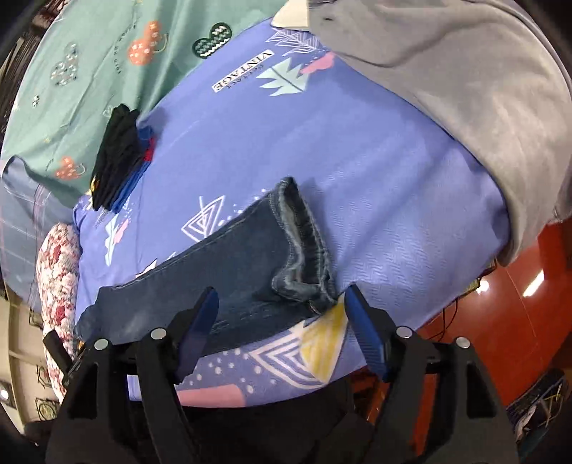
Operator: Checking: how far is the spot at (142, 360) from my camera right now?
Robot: 5.6 cm.
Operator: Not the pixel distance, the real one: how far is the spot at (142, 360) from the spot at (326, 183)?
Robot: 18.9 cm.
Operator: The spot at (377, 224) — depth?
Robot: 14.1 cm.
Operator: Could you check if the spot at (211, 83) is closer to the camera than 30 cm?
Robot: No.
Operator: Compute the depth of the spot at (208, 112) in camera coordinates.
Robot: 41.6 cm.
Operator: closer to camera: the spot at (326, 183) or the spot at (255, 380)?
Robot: The spot at (255, 380).
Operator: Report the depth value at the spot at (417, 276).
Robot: 10.7 cm.
